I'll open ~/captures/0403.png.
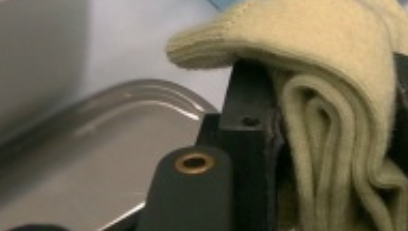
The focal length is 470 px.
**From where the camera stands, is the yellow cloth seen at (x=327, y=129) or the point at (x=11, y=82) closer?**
the yellow cloth seen at (x=327, y=129)

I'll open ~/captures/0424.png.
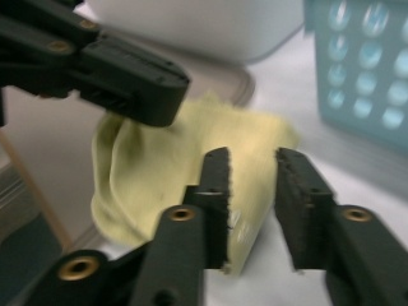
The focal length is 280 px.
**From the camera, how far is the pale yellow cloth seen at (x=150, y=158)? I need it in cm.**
approximately 11.8 cm

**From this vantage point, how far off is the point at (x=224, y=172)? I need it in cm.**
approximately 7.7 cm

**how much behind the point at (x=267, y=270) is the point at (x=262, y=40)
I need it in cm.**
approximately 9.4 cm

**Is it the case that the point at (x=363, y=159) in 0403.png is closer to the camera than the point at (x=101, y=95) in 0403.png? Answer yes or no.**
yes

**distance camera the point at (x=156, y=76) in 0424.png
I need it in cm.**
approximately 11.1 cm

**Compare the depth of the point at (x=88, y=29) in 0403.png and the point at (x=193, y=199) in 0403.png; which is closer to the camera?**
the point at (x=193, y=199) in 0403.png

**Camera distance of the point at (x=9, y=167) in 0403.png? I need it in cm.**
approximately 18.5 cm

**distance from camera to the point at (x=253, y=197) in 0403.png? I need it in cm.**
approximately 7.7 cm

